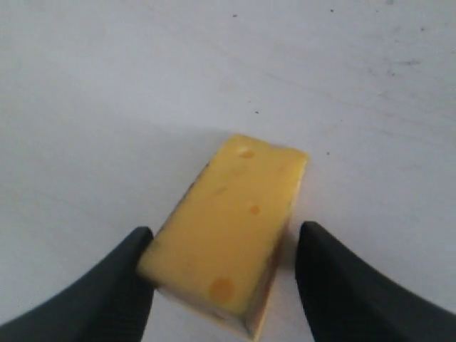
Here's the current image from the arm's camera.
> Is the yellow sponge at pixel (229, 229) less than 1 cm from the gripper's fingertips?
no
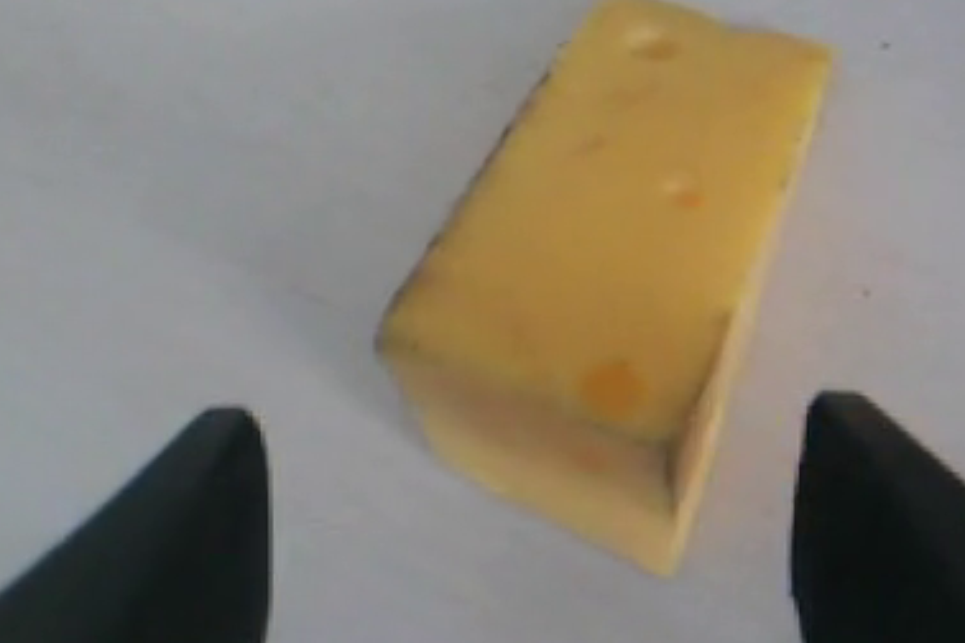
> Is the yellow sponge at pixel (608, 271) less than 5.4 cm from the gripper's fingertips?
yes
